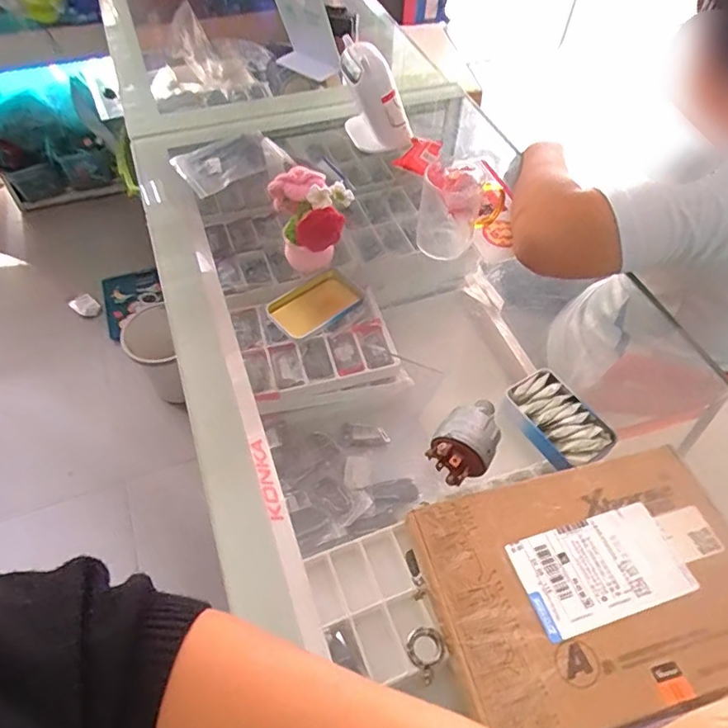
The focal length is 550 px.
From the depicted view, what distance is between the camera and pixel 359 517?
749 mm

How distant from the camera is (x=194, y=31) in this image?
1.399 meters

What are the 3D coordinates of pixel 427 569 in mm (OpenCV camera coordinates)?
(49, 158, 421)

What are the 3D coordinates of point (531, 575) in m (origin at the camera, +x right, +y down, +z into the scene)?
(0.128, 0.162, 0.418)

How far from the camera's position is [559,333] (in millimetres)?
1008

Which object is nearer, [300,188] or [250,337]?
[300,188]

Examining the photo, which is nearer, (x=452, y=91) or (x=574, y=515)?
(x=574, y=515)

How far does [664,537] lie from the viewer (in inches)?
17.25

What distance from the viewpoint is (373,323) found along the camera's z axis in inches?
33.63

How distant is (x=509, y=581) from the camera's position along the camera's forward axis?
41.5 centimetres

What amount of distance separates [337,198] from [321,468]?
1.274 feet

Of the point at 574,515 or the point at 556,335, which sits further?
the point at 556,335

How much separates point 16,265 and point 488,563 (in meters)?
1.847

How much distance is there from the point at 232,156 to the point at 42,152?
1437 mm

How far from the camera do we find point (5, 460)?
5.259 ft

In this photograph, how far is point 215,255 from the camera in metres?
0.868

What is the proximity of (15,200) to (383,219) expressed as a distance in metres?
1.490

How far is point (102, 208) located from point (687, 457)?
1.878m

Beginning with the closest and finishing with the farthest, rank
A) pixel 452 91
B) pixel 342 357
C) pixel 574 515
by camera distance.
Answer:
pixel 574 515 → pixel 342 357 → pixel 452 91

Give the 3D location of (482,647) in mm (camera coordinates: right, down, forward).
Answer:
(83, 199, 383)

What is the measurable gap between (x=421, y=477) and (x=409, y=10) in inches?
78.97

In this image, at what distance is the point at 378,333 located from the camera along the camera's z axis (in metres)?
0.850

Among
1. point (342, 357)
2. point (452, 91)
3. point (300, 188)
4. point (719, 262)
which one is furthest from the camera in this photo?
point (452, 91)
